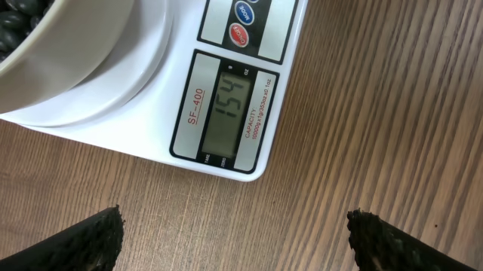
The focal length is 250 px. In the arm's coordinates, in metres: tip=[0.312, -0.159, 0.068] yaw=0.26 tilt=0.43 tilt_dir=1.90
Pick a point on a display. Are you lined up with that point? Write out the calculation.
Display: pixel (234, 85)
Spot straight below the gripper: (244, 180)
Error right in the picture: about -0.007 m
Error up in the picture: about 0.064 m
Picture right, in the arm's axes = (cos(yaw), sin(yaw)) = (cos(0.26), sin(0.26)) = (0.966, 0.257)
Picture up, in the arm's axes = (-sin(yaw), cos(yaw)) = (-0.257, 0.966)
Move = error right * picture right + error up * picture up = -0.007 * (0.966, 0.257) + 0.064 * (-0.257, 0.966) = (-0.023, 0.060) m
Goal = tip + move = (0.312, -0.159) + (-0.023, 0.060) = (0.289, -0.099) m
Length of the move = sqrt((-0.023)^2 + 0.060^2) = 0.064 m
Lined up (within 0.02 m)? 0.064 >= 0.02, so no
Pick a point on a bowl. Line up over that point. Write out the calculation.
Bowl: pixel (69, 44)
Spot straight below the gripper: (244, 180)
Error right in the picture: about -0.057 m
Error up in the picture: about 0.064 m
Picture right, in the arm's axes = (cos(yaw), sin(yaw)) = (cos(0.26), sin(0.26)) = (0.966, 0.257)
Picture up, in the arm's axes = (-sin(yaw), cos(yaw)) = (-0.257, 0.966)
Move = error right * picture right + error up * picture up = -0.057 * (0.966, 0.257) + 0.064 * (-0.257, 0.966) = (-0.072, 0.047) m
Goal = tip + move = (0.312, -0.159) + (-0.072, 0.047) = (0.240, -0.112) m
Length of the move = sqrt((-0.072)^2 + 0.047^2) = 0.086 m
Lined up before moving (within 0.02 m)? 0.086 >= 0.02, so no
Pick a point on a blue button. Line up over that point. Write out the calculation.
Blue button: pixel (244, 10)
Spot straight below the gripper: (244, 180)
Error right in the picture: about -0.001 m
Error up in the picture: about 0.110 m
Picture right, in the arm's axes = (cos(yaw), sin(yaw)) = (cos(0.26), sin(0.26)) = (0.966, 0.257)
Picture up, in the arm's axes = (-sin(yaw), cos(yaw)) = (-0.257, 0.966)
Move = error right * picture right + error up * picture up = -0.001 * (0.966, 0.257) + 0.110 * (-0.257, 0.966) = (-0.029, 0.106) m
Goal = tip + move = (0.312, -0.159) + (-0.029, 0.106) = (0.283, -0.053) m
Length of the move = sqrt((-0.029)^2 + 0.106^2) = 0.110 m
Lined up before moving (within 0.02 m)? 0.110 >= 0.02, so no
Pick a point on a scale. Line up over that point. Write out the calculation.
Scale: pixel (175, 105)
Spot straight below the gripper: (244, 180)
Error right in the picture: about -0.042 m
Error up in the picture: about 0.051 m
Picture right, in the arm's axes = (cos(yaw), sin(yaw)) = (cos(0.26), sin(0.26)) = (0.966, 0.257)
Picture up, in the arm's axes = (-sin(yaw), cos(yaw)) = (-0.257, 0.966)
Move = error right * picture right + error up * picture up = -0.042 * (0.966, 0.257) + 0.051 * (-0.257, 0.966) = (-0.054, 0.038) m
Goal = tip + move = (0.312, -0.159) + (-0.054, 0.038) = (0.258, -0.121) m
Length of the move = sqrt((-0.054)^2 + 0.038^2) = 0.066 m
Lined up before moving (within 0.02 m)? 0.066 >= 0.02, so no
